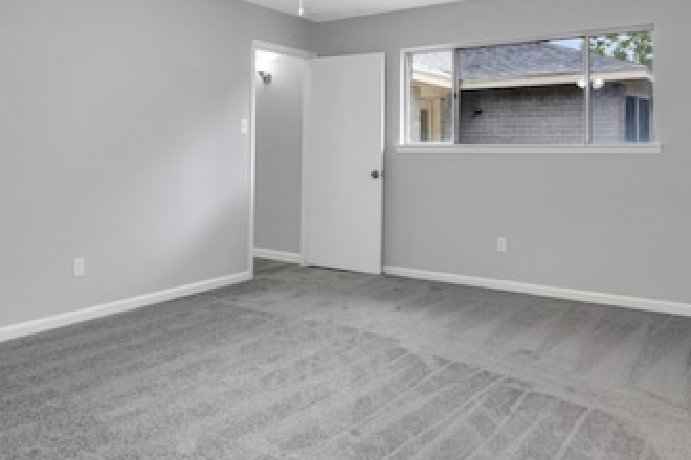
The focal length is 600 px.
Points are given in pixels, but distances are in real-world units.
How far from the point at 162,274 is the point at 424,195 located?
7.64ft

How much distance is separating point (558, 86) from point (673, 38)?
0.88m

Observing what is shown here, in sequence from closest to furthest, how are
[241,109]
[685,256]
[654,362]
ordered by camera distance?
1. [654,362]
2. [685,256]
3. [241,109]

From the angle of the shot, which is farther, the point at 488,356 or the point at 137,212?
the point at 137,212

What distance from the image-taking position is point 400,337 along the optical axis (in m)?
3.84

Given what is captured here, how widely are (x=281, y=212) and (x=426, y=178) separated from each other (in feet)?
5.70

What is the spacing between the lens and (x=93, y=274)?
4.14 m

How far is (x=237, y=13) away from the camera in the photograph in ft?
16.4

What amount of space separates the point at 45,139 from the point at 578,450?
11.2ft

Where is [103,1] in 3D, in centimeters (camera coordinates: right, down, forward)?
(-169, -160, 397)

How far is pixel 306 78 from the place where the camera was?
586 centimetres

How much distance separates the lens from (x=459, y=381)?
314cm

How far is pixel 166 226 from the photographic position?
4594 mm

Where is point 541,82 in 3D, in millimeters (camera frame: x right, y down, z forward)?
(1601, -1222, 4814)

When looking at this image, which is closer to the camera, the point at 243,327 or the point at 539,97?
the point at 243,327

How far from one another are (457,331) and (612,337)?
94 cm

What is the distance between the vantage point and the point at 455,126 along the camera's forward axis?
5275mm

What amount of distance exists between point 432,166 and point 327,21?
1.86 metres

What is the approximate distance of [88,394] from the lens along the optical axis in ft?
9.71

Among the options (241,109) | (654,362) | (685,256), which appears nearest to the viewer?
(654,362)

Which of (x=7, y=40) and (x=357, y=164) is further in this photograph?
(x=357, y=164)

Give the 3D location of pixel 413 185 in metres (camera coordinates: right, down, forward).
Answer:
(0.61, -0.43, 5.45)

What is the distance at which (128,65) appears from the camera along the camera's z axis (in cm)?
418
